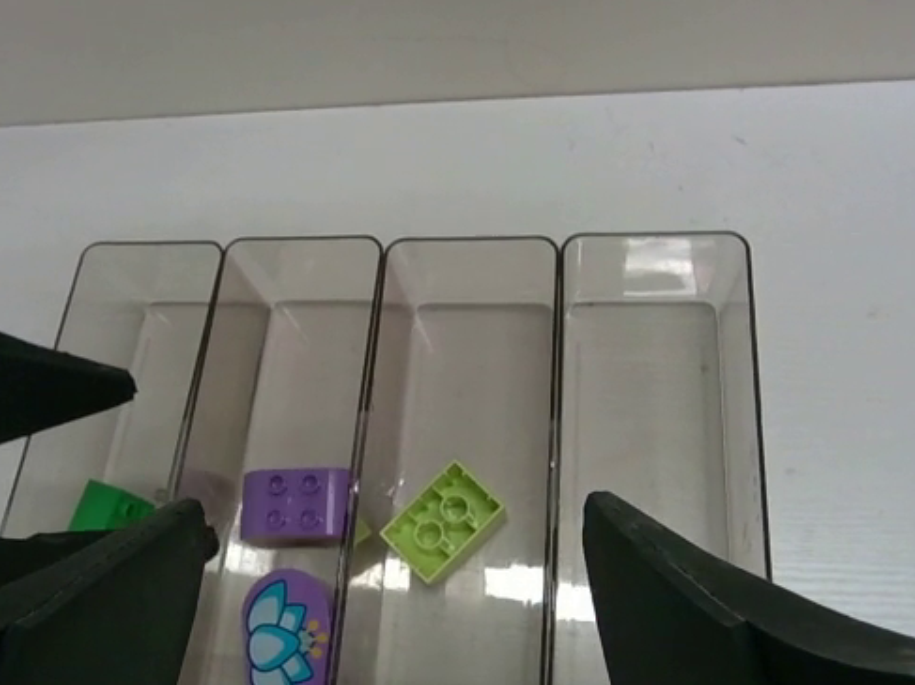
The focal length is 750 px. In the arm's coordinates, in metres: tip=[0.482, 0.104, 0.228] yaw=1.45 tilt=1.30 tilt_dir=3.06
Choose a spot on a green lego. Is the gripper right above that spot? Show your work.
Green lego: at (455, 515)
Where the gripper would land: (486, 642)
Error right in the image: about -0.010 m
Error up in the image: about 0.053 m
Image right, in the arm's axes = (cos(yaw), sin(yaw)) = (cos(1.45), sin(1.45)) = (0.121, 0.993)
Image up, in the arm's axes = (-sin(yaw), cos(yaw)) = (-0.993, 0.121)
Move = error right * image right + error up * image up = -0.010 * (0.121, 0.993) + 0.053 * (-0.993, 0.121) = (-0.054, -0.004) m
Goal = tip + move = (0.482, 0.104) + (-0.054, -0.004) = (0.428, 0.100) m
Length of the move = sqrt((-0.054)^2 + (-0.004)^2) = 0.054 m
Lined up (within 0.02 m)? 0.054 >= 0.02, so no
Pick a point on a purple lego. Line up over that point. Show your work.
Purple lego: at (292, 503)
Where the gripper would land: (486, 642)
Error right in the image: about -0.085 m
Error up in the image: about 0.061 m
Image right, in the arm's axes = (cos(yaw), sin(yaw)) = (cos(1.45), sin(1.45)) = (0.121, 0.993)
Image up, in the arm's axes = (-sin(yaw), cos(yaw)) = (-0.993, 0.121)
Move = error right * image right + error up * image up = -0.085 * (0.121, 0.993) + 0.061 * (-0.993, 0.121) = (-0.071, -0.077) m
Goal = tip + move = (0.482, 0.104) + (-0.071, -0.077) = (0.411, 0.027) m
Length of the move = sqrt((-0.071)^2 + (-0.077)^2) = 0.105 m
Already lined up (within 0.02 m)? 0.105 >= 0.02, so no
